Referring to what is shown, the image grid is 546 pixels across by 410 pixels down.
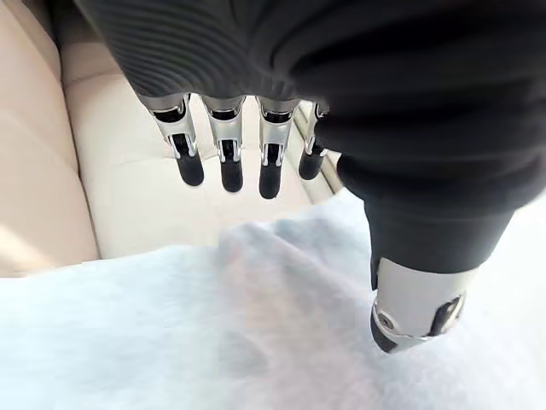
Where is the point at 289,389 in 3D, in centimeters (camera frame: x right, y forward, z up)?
(0.6, 17.0, -11.7)

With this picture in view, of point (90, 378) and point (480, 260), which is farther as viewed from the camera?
point (90, 378)

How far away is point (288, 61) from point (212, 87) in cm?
3.4

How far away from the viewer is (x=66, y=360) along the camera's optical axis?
6.07 inches

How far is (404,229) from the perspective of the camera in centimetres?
6.1

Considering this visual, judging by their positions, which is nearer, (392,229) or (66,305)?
(392,229)

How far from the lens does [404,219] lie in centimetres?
6.0

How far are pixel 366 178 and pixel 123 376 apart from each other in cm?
18.9

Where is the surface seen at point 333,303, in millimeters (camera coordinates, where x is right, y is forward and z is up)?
(40, 191, -68)

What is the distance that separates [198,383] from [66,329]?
0.089 m

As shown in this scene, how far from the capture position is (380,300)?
0.080 m

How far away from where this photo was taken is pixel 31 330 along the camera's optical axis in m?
0.155

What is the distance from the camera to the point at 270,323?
0.195 meters

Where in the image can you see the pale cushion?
(162, 205)

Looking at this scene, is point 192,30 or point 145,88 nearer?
point 192,30

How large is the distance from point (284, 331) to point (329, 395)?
0.048 metres

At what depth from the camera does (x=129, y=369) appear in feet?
0.538

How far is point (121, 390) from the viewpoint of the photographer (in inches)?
6.15
